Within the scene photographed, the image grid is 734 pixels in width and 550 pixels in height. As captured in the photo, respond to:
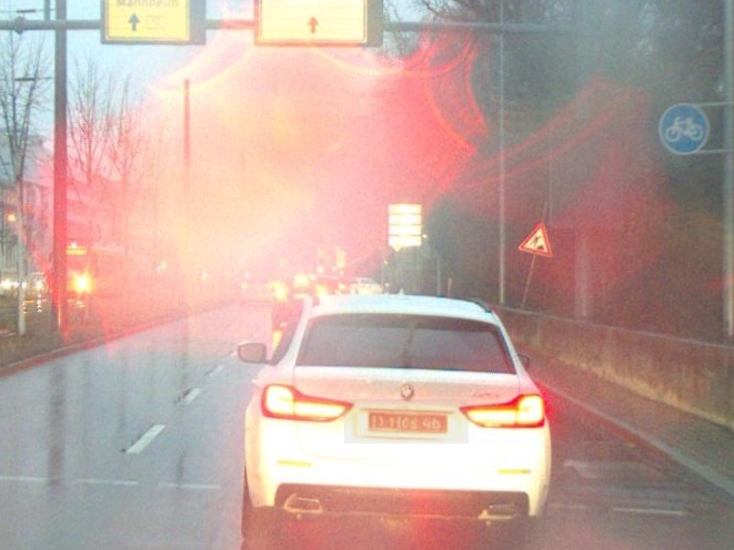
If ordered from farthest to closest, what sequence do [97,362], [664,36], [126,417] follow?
1. [97,362]
2. [664,36]
3. [126,417]

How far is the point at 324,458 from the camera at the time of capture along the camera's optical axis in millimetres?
9698

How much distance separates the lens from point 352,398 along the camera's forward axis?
971cm

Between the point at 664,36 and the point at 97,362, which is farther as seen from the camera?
the point at 97,362

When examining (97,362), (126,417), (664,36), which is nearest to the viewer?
(126,417)

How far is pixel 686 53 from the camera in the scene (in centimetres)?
2197

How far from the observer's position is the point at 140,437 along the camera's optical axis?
375 inches

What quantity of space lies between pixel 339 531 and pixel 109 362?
23403 mm

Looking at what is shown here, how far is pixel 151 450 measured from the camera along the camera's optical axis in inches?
379

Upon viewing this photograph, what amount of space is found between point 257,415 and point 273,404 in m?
0.18

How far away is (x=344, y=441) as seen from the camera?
31.8ft

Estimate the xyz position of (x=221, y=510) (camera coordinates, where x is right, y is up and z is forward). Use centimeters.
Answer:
(-78, -121, 962)

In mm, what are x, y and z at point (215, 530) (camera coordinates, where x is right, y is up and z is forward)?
(-809, -1306, 9594)

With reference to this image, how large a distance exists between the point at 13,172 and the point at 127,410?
23533 millimetres

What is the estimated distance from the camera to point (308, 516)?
9631 millimetres

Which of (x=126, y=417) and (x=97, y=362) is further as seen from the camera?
(x=97, y=362)

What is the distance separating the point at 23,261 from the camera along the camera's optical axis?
3779 centimetres

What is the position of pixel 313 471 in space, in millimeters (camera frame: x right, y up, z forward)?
(-292, -1014, 9689)

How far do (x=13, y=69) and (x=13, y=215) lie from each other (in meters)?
2.53

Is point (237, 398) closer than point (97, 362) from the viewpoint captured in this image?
Yes

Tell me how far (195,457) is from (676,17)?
13792 millimetres

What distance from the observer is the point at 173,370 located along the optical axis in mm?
9727

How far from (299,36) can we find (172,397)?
2350 centimetres
